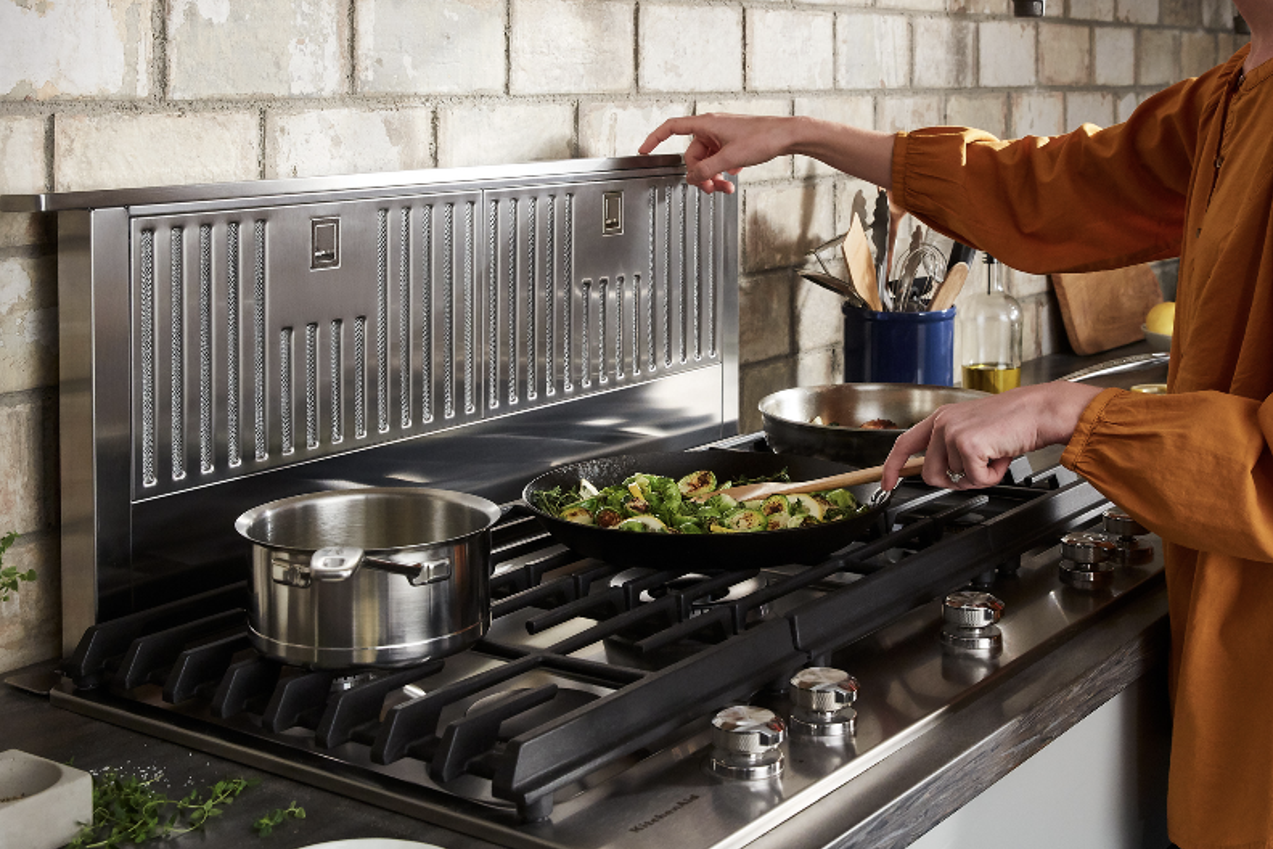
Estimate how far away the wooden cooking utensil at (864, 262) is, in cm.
229.1
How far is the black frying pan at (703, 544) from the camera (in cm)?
137.0
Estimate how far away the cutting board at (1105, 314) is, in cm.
297.7
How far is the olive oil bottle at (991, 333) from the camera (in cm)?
262.3
